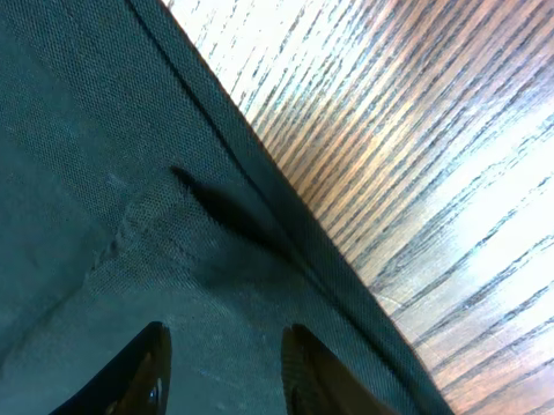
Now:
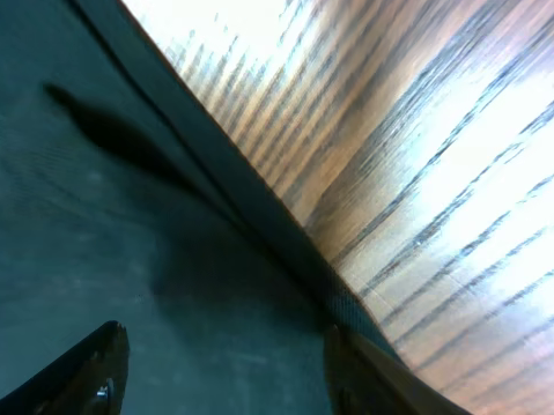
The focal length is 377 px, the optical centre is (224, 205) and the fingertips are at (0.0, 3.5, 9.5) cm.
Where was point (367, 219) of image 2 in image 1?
[422, 284]
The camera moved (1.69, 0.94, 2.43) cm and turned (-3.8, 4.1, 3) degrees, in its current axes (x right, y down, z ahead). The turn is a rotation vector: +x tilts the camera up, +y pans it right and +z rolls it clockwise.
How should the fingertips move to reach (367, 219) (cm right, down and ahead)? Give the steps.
In image 1: (422, 284)
Lens distortion: small
With the camera's turn undone = (422, 284) rotated by (3.8, -4.1, -3) degrees = (390, 247)
Parallax in y = 247 - 219 = 28 px
Pixels from centre = 247 - 205 = 42 px
Depth = (focal length * move down - pixels from centre * move ahead) / parallax = (377 * 0.94 - 42 * 2.43) / 28 = (354.38 - 102.06) / 28 = 252.32 / 28 = 9.0 cm
Right of the camera = (x - centre x) * depth / focal length = (367 - 224) * 9.0 / 377 = 3.4 cm
Down from the camera = (y - centre y) * depth / focal length = (219 - 205) * 9.0 / 377 = 0.3 cm
From the fingertips = (right, down, depth) - fingertips = (3.4, 0.3, 9.0) - (0.0, 3.5, 9.5) = (3.4, -3.2, -0.5) cm
Is that point where the fingertips would close? no
